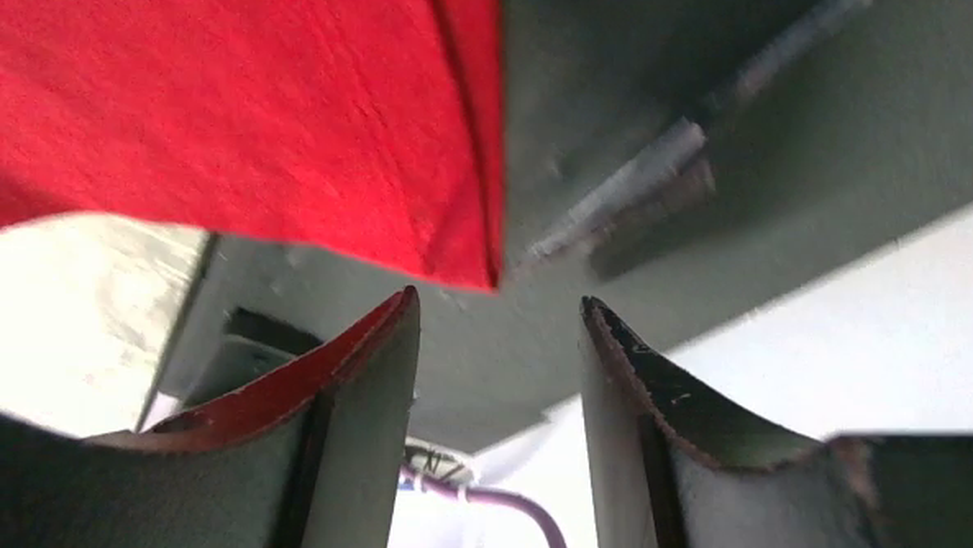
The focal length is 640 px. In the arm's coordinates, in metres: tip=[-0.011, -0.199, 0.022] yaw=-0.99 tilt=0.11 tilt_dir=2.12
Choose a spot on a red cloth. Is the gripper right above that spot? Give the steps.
Red cloth: at (250, 40)
Where the gripper would land: (506, 258)
Error right in the picture ≈ -0.046 m
Error up in the picture ≈ 0.059 m
Picture right, in the arm's axes = (cos(yaw), sin(yaw)) = (cos(-0.99), sin(-0.99)) = (0.549, -0.836)
Picture up, in the arm's axes = (-sin(yaw), cos(yaw)) = (0.836, 0.549)
Move = error right · picture right + error up · picture up = -0.046 · (0.549, -0.836) + 0.059 · (0.836, 0.549) = (0.024, 0.071) m
Goal = tip + move = (-0.011, -0.199) + (0.024, 0.071) = (0.013, -0.128) m
Distance to move = √(0.024² + 0.071²) = 0.075 m
Lined up (within 0.02 m)? 0.075 ≥ 0.02, so no
